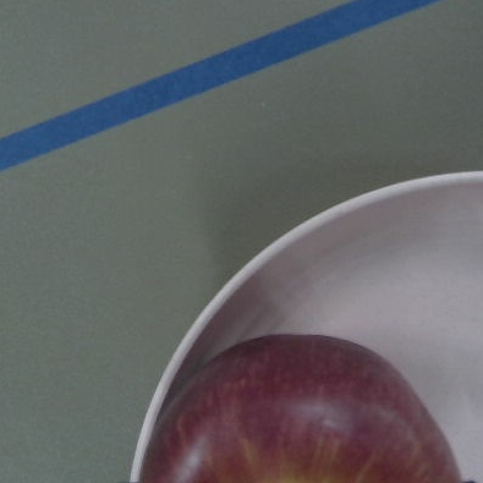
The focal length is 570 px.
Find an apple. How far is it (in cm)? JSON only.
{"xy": [286, 409], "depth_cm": 13.3}
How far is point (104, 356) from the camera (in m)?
0.18
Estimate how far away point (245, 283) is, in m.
0.16
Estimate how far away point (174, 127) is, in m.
0.18
